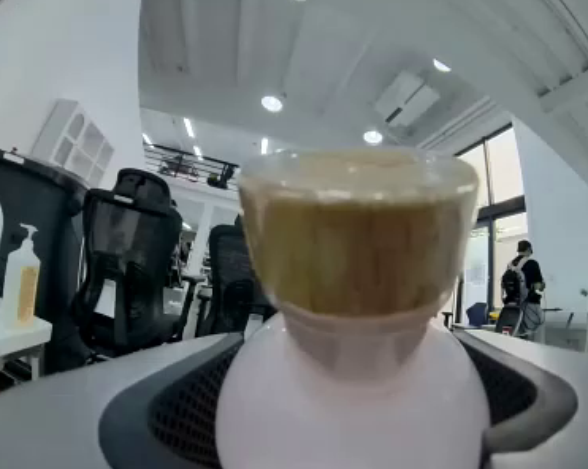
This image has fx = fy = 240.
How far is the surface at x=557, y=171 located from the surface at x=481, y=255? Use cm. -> 218.2 centimeters
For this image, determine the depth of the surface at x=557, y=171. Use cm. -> 210.9 centimeters
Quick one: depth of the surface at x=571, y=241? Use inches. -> 74.2 inches
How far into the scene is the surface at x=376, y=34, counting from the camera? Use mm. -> 3395 millimeters
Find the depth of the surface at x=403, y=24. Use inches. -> 42.9 inches
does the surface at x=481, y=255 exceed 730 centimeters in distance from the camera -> nope
